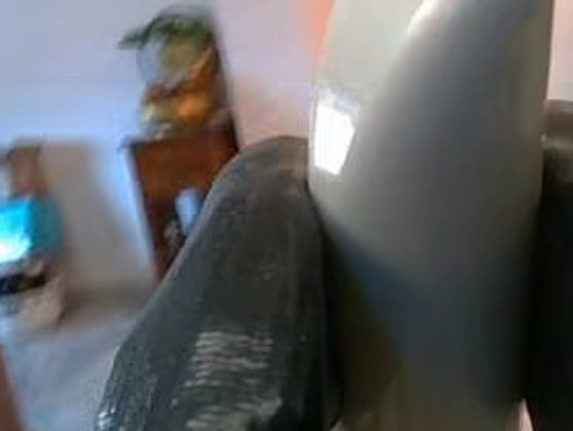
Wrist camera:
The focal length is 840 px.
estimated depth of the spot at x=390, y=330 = 7.9 centimeters
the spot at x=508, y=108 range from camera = 6.6 centimeters
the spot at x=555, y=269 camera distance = 6.9 centimeters
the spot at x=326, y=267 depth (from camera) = 7.6 centimeters
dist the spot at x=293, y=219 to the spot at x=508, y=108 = 2.0 centimeters
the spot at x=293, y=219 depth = 7.3 centimeters
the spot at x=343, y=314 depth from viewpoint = 7.9 centimeters
